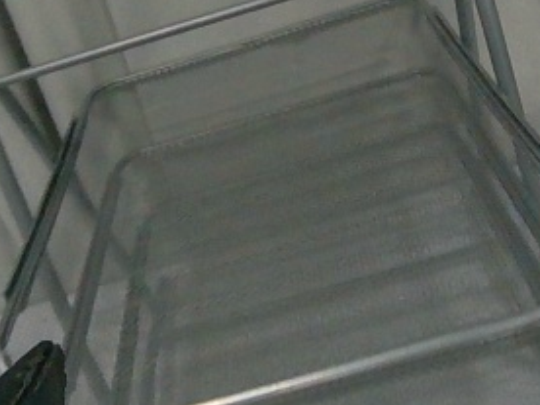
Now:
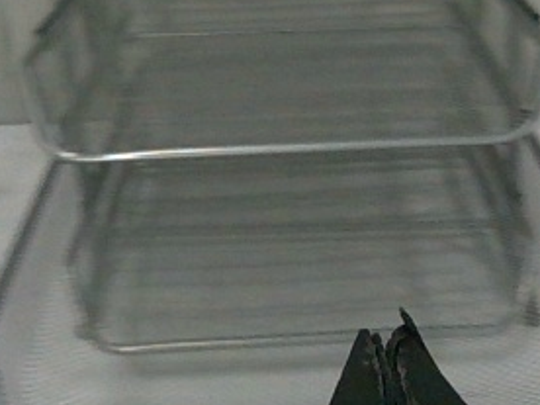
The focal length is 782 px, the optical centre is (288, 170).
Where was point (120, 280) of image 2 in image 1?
out of view
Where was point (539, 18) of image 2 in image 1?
out of view
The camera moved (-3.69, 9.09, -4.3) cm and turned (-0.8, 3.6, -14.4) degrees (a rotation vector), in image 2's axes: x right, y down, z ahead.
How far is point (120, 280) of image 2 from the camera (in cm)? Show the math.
Same point in image 1: out of view, so can't triangulate
Estimated depth: about 53.1 cm
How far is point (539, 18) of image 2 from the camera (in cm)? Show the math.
Same point in image 1: out of view, so can't triangulate
Estimated depth: about 41.0 cm
